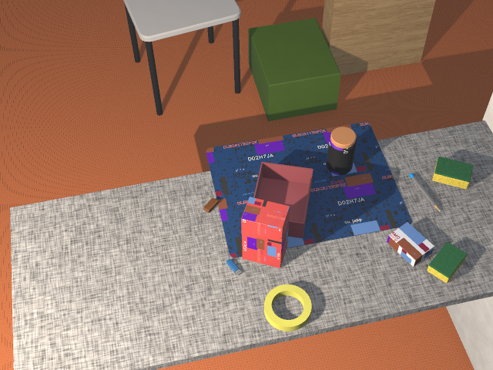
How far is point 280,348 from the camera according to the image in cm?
246.6

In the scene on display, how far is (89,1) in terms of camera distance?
3689 millimetres

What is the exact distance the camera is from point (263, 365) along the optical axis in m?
2.428

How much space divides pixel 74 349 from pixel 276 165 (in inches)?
26.81

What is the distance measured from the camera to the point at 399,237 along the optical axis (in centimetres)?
172.4

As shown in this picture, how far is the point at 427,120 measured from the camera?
3131 millimetres

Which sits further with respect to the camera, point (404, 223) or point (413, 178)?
point (413, 178)

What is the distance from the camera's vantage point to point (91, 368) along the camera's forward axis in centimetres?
155.6

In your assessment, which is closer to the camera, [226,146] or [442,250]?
[442,250]

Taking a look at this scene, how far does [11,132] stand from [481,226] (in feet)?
7.066

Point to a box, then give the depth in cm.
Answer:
(265, 232), 160.3 cm

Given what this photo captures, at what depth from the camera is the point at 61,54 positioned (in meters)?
3.434

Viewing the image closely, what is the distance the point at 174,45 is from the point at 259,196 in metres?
1.821

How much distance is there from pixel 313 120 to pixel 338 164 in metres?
1.318

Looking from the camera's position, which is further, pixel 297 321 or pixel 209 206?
pixel 209 206

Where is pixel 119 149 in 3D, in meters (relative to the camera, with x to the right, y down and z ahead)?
(-0.559, -0.154, 3.047)

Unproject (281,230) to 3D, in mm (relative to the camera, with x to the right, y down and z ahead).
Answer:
(80, 104, 1578)

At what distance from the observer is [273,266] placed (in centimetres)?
170.8
